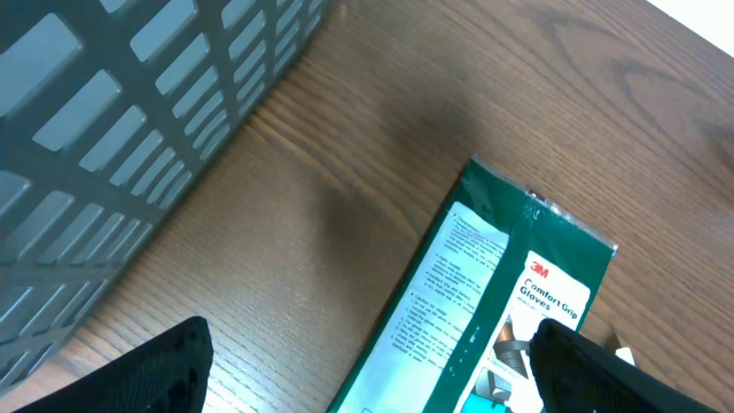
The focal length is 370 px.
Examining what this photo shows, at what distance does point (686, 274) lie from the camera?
1.053 feet

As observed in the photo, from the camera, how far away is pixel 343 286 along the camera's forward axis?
27.1cm

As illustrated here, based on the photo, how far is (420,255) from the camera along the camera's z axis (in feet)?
0.902

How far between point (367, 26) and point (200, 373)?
0.308 meters

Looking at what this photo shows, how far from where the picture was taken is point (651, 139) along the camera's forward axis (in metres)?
0.347

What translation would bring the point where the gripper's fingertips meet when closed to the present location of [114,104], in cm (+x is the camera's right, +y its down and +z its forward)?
(-8.0, -6.6, 2.2)

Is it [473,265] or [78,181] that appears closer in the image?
[78,181]

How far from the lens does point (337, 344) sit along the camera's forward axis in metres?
0.261

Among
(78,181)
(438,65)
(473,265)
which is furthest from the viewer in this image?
(438,65)

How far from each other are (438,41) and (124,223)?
0.284m

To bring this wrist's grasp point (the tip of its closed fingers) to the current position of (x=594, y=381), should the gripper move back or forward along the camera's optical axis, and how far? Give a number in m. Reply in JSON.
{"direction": "back", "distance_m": 0.025}

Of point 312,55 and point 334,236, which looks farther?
point 312,55

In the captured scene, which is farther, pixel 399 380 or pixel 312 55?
pixel 312 55

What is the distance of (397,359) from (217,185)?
177mm

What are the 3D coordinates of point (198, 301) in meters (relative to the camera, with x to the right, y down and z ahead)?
(-0.116, 0.064, 0.253)

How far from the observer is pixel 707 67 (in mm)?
378

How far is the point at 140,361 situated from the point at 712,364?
0.417 meters

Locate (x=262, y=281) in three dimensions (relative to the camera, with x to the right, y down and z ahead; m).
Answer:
(-0.075, 0.052, 0.262)

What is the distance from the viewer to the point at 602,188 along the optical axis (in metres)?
0.326

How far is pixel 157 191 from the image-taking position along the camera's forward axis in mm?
190

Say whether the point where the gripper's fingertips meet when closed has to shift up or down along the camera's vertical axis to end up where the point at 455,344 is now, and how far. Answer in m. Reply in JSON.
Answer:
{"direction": "down", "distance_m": 0.061}

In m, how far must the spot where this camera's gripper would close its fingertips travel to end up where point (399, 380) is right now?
0.173

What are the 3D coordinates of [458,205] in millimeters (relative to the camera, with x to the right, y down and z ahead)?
(70, -1, 291)

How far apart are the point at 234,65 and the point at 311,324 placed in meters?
0.173

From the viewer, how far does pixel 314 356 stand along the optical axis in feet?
0.843

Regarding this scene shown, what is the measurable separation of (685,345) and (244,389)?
35.0 cm

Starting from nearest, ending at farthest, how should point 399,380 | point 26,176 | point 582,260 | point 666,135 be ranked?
point 26,176
point 399,380
point 582,260
point 666,135
